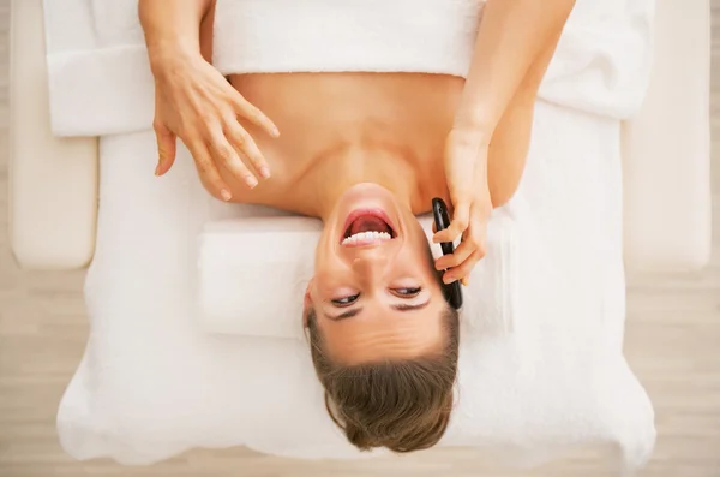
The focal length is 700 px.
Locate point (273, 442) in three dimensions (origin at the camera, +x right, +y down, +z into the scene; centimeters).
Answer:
(-14, 33, 113)

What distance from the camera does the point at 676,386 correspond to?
163 cm

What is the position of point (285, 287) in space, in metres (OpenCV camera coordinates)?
(-0.11, 0.07, 1.06)

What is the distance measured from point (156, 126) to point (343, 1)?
33 cm

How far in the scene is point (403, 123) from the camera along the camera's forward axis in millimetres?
1041

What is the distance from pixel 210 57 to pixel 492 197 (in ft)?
1.59

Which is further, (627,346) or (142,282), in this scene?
(627,346)

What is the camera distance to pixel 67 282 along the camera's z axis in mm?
1597

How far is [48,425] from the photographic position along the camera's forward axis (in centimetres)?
163

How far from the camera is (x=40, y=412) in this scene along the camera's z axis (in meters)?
1.63

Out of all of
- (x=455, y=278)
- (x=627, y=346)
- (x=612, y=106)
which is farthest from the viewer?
(x=627, y=346)

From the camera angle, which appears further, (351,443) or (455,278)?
(351,443)

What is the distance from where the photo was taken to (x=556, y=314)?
110cm

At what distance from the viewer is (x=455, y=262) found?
0.91 metres

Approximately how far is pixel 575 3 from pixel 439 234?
0.46m

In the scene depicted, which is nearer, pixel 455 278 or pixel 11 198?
pixel 455 278

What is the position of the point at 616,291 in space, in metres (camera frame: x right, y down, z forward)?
(0.41, 0.08, 1.12)

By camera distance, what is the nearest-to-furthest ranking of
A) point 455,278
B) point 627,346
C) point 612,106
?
point 455,278, point 612,106, point 627,346

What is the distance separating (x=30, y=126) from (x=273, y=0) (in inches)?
17.4

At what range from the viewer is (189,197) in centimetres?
113

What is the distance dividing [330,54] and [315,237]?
0.27 meters

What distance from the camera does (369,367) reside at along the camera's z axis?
90cm

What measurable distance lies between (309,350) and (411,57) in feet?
1.54
